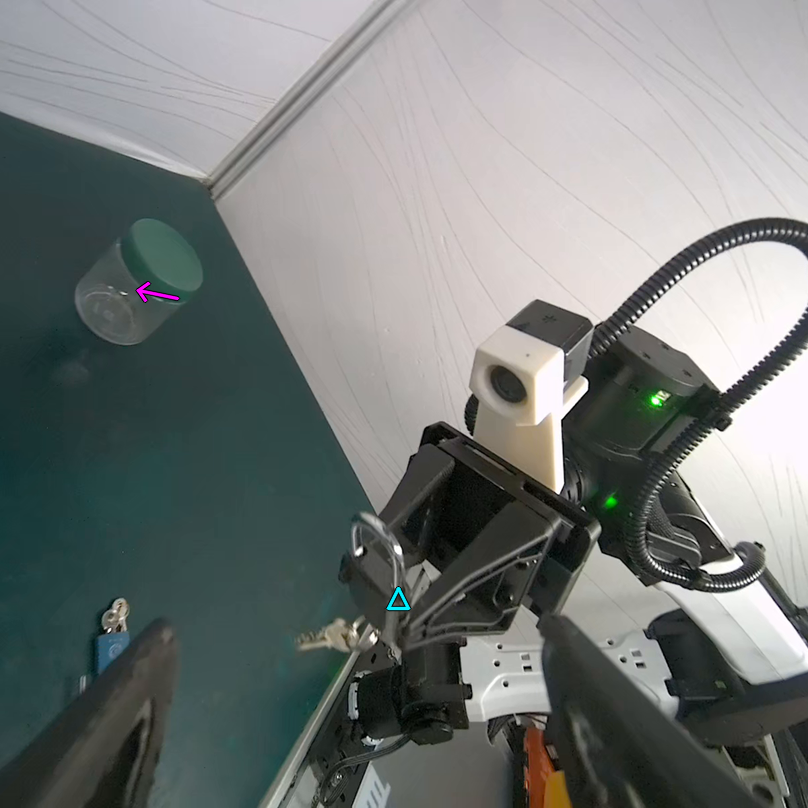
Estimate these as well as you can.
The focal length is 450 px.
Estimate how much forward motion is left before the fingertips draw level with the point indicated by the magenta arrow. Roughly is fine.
Still 38 cm.
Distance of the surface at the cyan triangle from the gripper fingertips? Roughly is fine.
Around 10 cm to the surface at the cyan triangle.
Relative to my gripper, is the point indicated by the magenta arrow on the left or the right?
Should be left.
